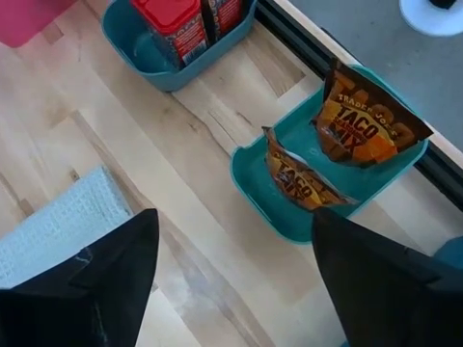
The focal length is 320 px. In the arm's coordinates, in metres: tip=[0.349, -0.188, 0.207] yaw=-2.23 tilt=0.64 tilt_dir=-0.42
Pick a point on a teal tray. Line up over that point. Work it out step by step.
Teal tray: pixel (258, 188)
Where the gripper would land: (260, 244)
Offset right in the picture ≈ -0.001 m
Offset up in the picture ≈ 0.056 m
Picture right, in the arm's axes = (cos(yaw), sin(yaw)) = (cos(-2.23), sin(-2.23)) = (-0.612, -0.790)
Picture up, in the arm's axes = (-sin(yaw), cos(yaw)) = (0.790, -0.612)
Move = offset right × picture right + offset up × picture up = -0.001 × (-0.612, -0.790) + 0.056 × (0.790, -0.612) = (0.045, -0.033) m
Target = tip + move = (0.349, -0.188) + (0.045, -0.033) = (0.394, -0.221) m
Length of the move = √(0.045² + (-0.033)²) = 0.056 m
Lined up to begin with (within 0.02 m)? 0.056 ≥ 0.02, so no
